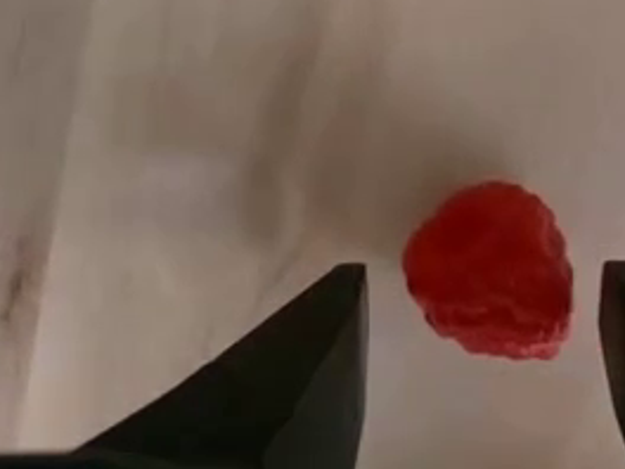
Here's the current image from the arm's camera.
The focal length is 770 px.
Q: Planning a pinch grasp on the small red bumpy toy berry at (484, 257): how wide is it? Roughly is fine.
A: The true width of the small red bumpy toy berry at (484, 257) is 24 millimetres.
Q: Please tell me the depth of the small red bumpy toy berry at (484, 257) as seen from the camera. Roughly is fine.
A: By my estimate, the small red bumpy toy berry at (484, 257) is 109 millimetres from the camera.
